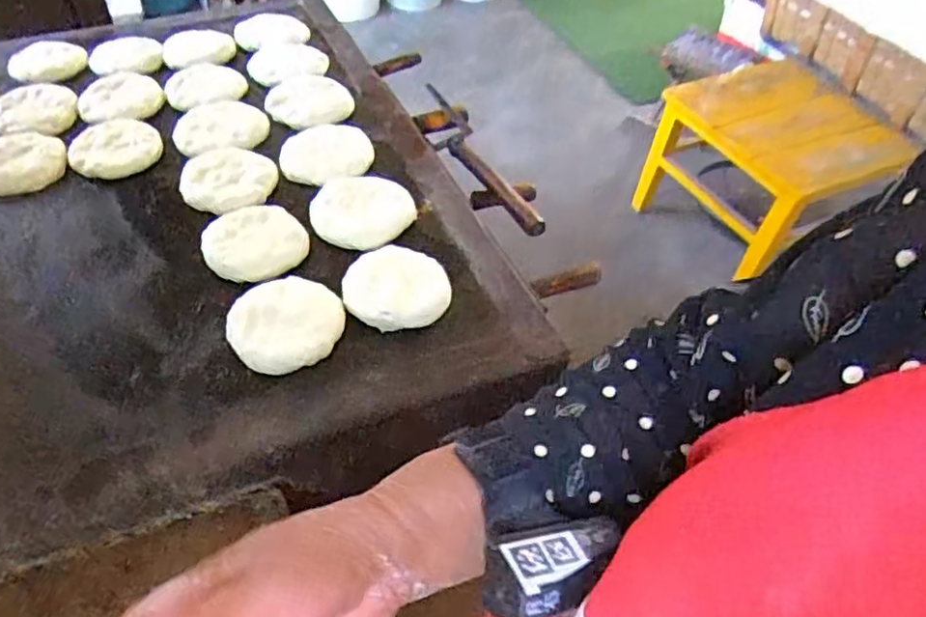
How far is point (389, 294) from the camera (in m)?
0.685
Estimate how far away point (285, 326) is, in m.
0.651
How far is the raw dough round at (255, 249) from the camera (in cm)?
74.4
